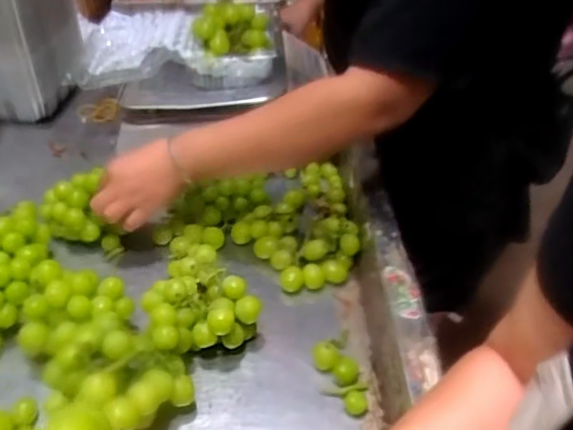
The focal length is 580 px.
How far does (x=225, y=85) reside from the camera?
2.759ft

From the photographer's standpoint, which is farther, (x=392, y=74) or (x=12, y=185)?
(x=12, y=185)

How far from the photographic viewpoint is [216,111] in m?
0.797

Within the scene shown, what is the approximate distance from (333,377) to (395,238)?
162 millimetres

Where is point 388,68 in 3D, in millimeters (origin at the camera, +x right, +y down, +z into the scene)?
(95, -138, 551)

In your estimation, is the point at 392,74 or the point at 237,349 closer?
the point at 392,74

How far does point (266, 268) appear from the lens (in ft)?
2.320

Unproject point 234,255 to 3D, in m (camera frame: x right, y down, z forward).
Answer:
(-0.066, 0.051, 0.722)

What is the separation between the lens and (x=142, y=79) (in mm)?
812

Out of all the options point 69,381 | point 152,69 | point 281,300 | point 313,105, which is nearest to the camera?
point 69,381

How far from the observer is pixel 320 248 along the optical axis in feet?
2.240

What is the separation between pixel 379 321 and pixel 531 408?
343 millimetres

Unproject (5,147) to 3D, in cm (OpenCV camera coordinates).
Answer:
(-44.9, -10.8, 88.1)

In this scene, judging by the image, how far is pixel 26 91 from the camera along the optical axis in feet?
2.911

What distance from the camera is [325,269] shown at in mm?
679

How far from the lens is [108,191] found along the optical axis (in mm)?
653

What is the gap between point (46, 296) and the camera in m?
0.551

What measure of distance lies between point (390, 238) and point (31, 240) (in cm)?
40.1

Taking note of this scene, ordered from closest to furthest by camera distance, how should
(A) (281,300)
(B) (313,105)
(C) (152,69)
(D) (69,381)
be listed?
(D) (69,381)
(B) (313,105)
(A) (281,300)
(C) (152,69)

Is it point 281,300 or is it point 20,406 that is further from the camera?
point 281,300

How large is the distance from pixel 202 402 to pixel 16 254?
25.8 cm

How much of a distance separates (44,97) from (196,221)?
412 mm

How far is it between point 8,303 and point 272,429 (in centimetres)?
30.5
